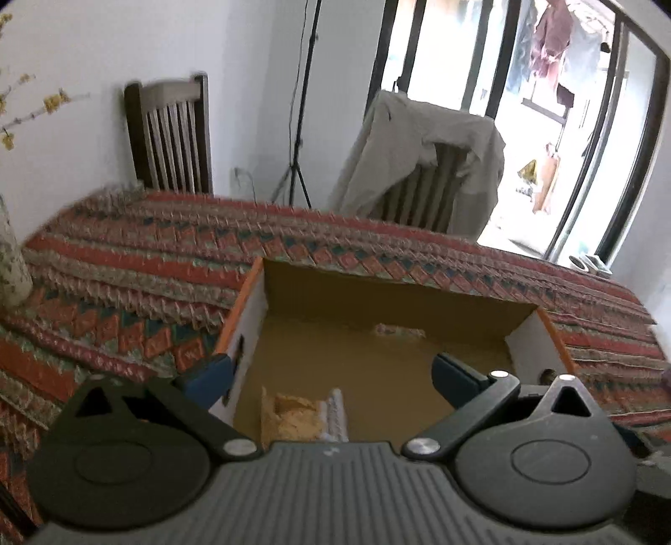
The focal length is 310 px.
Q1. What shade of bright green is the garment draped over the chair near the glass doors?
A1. It isn't bright green; the draped garment is a greyish beige.

Q2. Which is further into the scene, the packet located at (302, 417) or the tabletop located at (126, 268)?
A2. tabletop

Q3. Checking: how far is point (236, 85) from my camera right now? Report lengths in mm. Number only.
A3. 1153

Q4. Depth estimate for the chair located at (170, 138), please. Report lengths in mm. Number only.
A4. 749

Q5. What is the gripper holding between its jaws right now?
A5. The gripper isn't holding anything; its jaws are open and empty.

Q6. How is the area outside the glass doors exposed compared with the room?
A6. Much brighter, partly overexposed

Q7. The box located at (269, 319) is how far from the camera? Report lengths in mm. Number only.
A7. 335

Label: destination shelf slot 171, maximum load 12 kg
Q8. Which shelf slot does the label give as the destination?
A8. Slot 171

